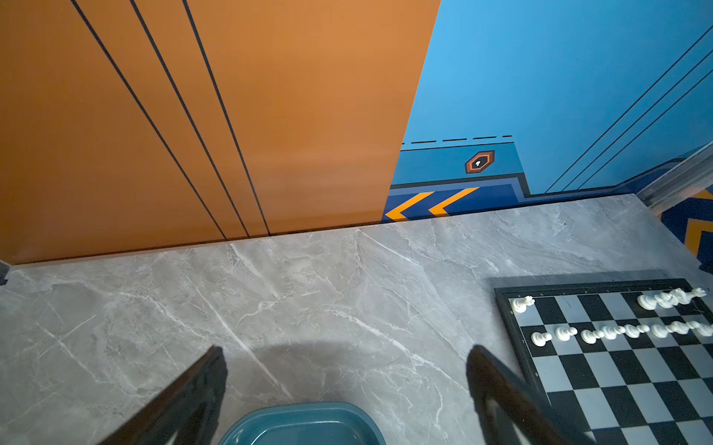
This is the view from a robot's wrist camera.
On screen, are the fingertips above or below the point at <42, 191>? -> Below
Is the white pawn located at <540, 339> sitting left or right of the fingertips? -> Right
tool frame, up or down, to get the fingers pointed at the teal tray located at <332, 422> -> Down
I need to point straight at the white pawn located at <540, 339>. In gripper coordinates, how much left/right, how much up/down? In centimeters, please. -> Right by 25.6 centimeters, down by 19.1 centimeters
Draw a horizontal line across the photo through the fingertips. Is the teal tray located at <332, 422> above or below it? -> Below
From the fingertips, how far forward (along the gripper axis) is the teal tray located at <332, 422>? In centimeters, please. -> 9.7 centimeters
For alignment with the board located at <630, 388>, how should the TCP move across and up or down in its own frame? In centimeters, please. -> Right by 35.3 centimeters, down by 22.8 centimeters
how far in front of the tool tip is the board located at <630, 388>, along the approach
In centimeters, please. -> 12.3 centimeters
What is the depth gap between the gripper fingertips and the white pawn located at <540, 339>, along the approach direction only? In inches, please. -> 6.3 inches
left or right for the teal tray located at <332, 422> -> Left
